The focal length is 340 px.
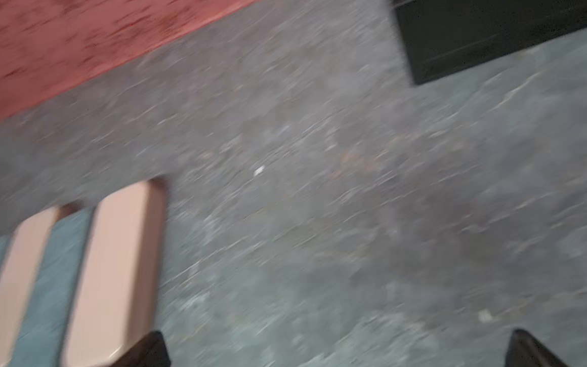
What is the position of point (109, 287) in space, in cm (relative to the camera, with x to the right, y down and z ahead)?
(-16.4, 8.7, 34.0)

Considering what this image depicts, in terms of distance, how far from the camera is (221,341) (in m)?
0.298

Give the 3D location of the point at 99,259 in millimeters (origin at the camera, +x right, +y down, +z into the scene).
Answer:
(-185, 68, 362)

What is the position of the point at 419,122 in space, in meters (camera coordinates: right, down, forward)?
(0.113, -0.051, 0.290)

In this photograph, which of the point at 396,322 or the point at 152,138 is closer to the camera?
the point at 396,322

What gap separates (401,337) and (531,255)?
3.99 inches

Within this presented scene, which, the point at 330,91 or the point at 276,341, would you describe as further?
the point at 330,91

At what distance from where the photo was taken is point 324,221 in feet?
0.973

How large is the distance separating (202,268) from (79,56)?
499 millimetres

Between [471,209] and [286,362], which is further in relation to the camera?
[286,362]

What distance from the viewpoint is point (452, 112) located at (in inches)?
10.95

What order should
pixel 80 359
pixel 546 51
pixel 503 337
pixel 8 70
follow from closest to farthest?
pixel 503 337 < pixel 546 51 < pixel 80 359 < pixel 8 70

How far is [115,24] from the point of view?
577mm

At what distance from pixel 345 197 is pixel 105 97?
0.462 meters

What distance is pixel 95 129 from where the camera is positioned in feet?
1.780

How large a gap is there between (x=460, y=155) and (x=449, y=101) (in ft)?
0.172

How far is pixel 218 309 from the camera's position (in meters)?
0.311

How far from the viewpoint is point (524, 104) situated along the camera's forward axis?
25.1 centimetres

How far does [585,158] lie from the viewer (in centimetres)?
21.6

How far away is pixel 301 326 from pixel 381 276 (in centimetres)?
7.2

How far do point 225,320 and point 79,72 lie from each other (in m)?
0.571

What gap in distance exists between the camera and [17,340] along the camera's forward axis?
361 millimetres

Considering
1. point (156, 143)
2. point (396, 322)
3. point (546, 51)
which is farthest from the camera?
point (156, 143)
